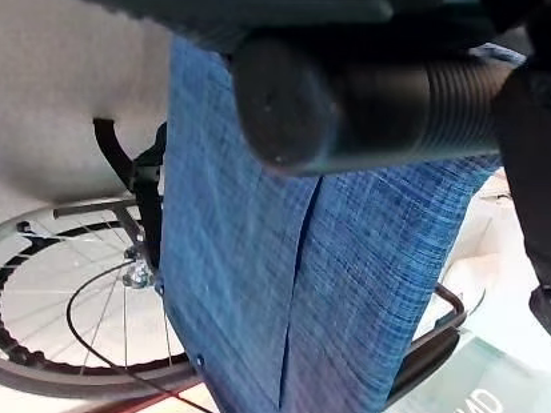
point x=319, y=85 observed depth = 6.3 cm
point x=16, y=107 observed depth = 85.1 cm
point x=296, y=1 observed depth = 5.5 cm
